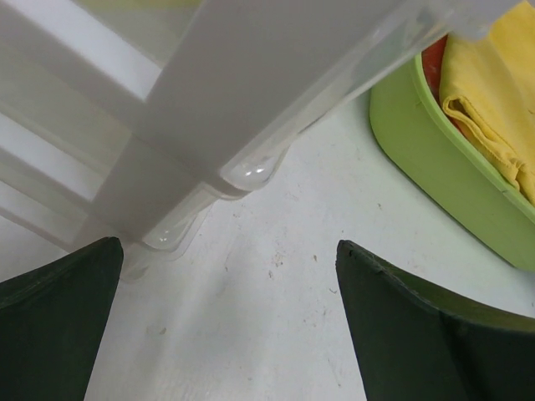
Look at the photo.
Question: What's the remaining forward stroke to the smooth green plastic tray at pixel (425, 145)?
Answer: 0.176m

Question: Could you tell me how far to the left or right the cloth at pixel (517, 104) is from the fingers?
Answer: right 0.284m

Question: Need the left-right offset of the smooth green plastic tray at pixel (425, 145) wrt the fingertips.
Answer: right 0.176m

